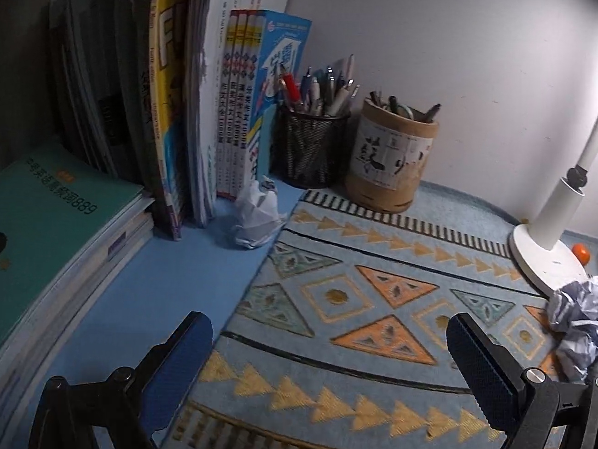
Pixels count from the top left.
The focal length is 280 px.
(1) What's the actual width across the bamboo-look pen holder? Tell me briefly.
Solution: About 8.7 cm, judging by the image.
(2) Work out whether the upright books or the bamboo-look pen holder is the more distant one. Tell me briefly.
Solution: The more distant is the bamboo-look pen holder.
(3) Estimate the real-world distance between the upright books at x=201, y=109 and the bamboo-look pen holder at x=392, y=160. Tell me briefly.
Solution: Just about 20.5 cm.
